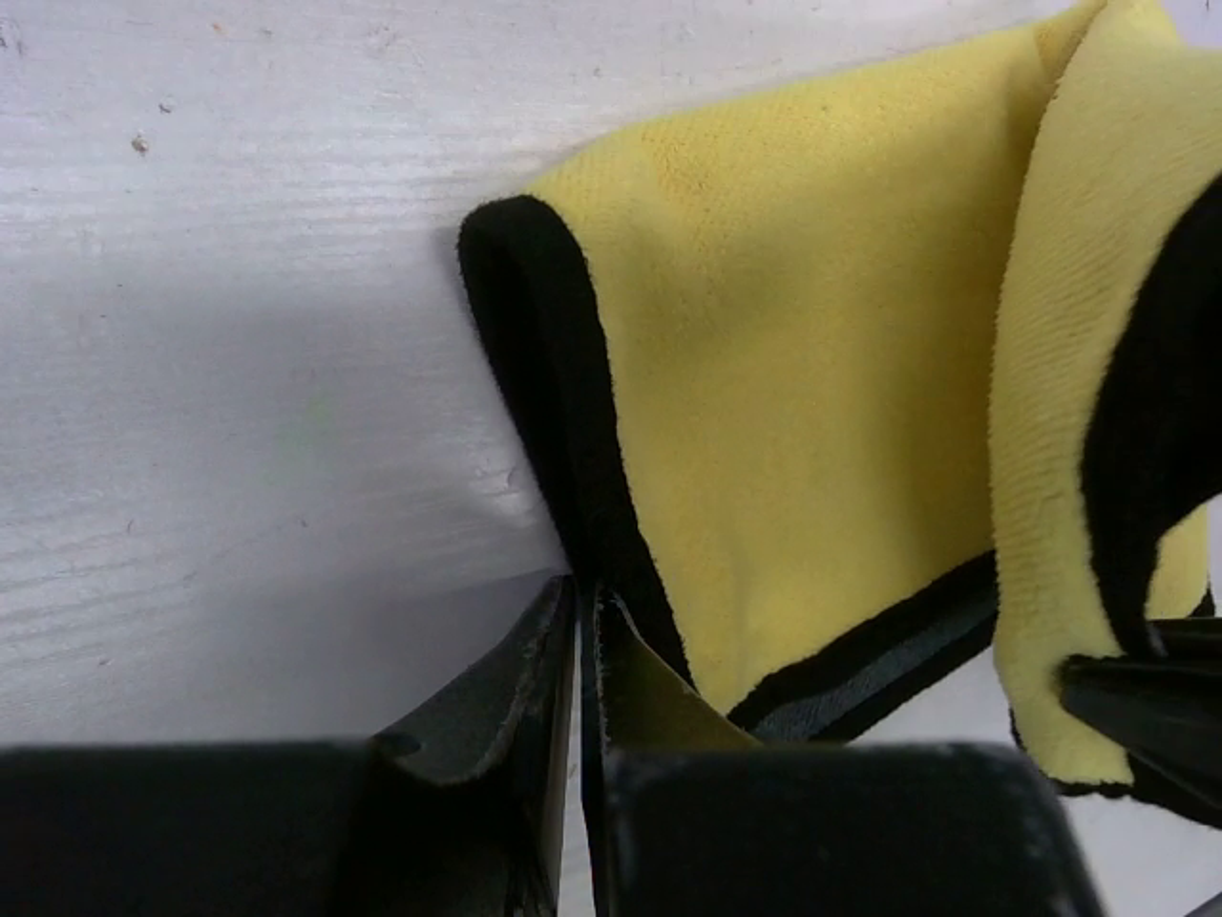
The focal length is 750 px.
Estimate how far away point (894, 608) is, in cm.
18.8
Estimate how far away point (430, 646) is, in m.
0.141
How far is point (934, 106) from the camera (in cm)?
15.9
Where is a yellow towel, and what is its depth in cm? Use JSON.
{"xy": [804, 325], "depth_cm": 15.8}
